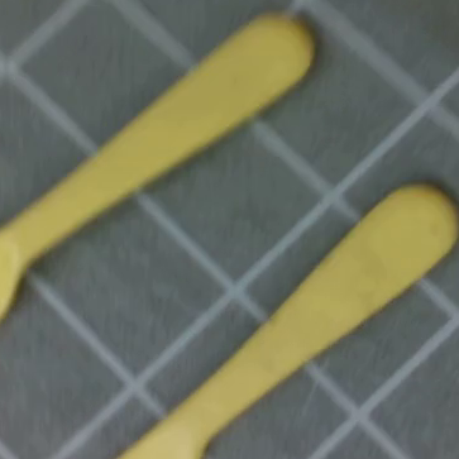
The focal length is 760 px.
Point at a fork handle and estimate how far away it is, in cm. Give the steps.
Position in the image: (266, 57)
Edge pixels: (22, 255), (303, 27)
Span in pixels = sqrt((303 - 22)^2 + (255 - 27)^2) = 362 px
Actual span ≈ 9.9 cm
Depth = focal length * actual span / span in pixels = 760 * 9.9 / 362 = 20.8 cm
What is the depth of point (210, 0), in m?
0.221
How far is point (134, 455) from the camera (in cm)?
20.6
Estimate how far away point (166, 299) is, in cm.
21.0
